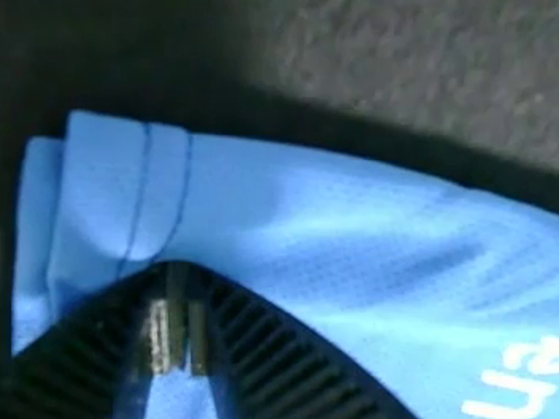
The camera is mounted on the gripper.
- What is the direct line distance between the surface at (38, 354) and the blue shirt at (393, 283)?
1. 37.6 centimetres 2. 11.7 centimetres 3. 6.5 centimetres 4. 21.0 centimetres
- 3
- Depth reading at the blue shirt at (393, 283)?
1. 9.5 centimetres 2. 27.5 centimetres 3. 13.5 centimetres 4. 19.3 centimetres
- 3
- 20 centimetres: is the surface at (38, 354) farther than that from the camera?
1. Yes 2. No
- 2
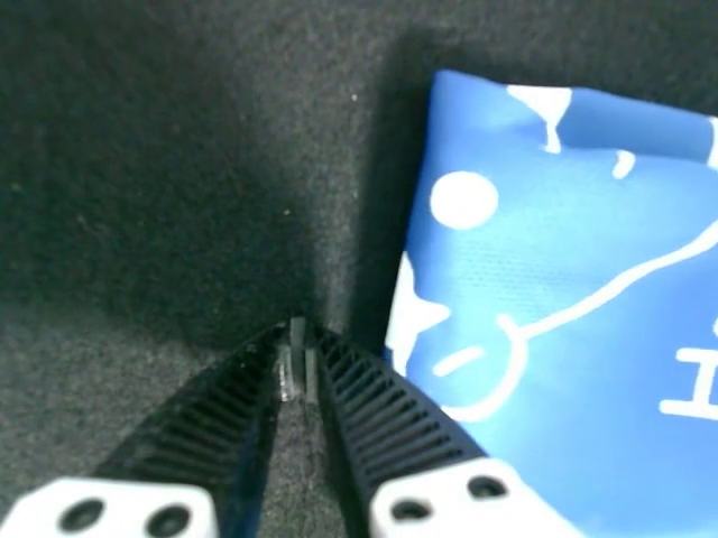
- What is the direct line distance between the surface at (286, 296) and the blue shirt at (561, 280)?
1. 17.6 centimetres 2. 11.6 centimetres 3. 7.7 centimetres
- 3
- Depth reading at the blue shirt at (561, 280)?
1. 9.2 centimetres 2. 13.5 centimetres
- 2
- 6 centimetres: is the surface at (537, 269) farther than that from the camera?
1. Yes 2. No
- 1
